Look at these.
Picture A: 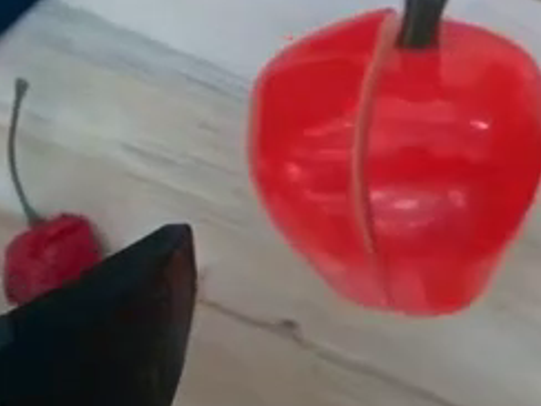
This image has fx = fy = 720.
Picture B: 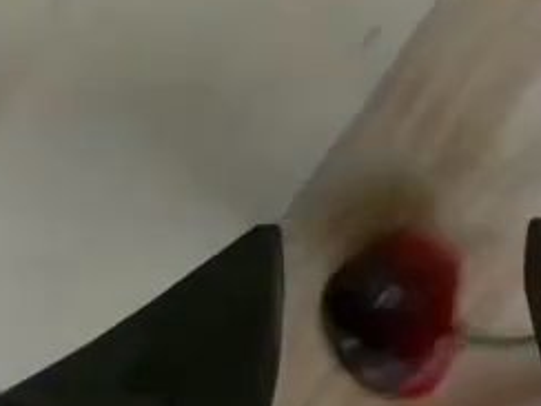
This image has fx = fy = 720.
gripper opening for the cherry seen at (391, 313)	0.023 m
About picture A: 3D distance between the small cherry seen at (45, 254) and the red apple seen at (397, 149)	0.090 m
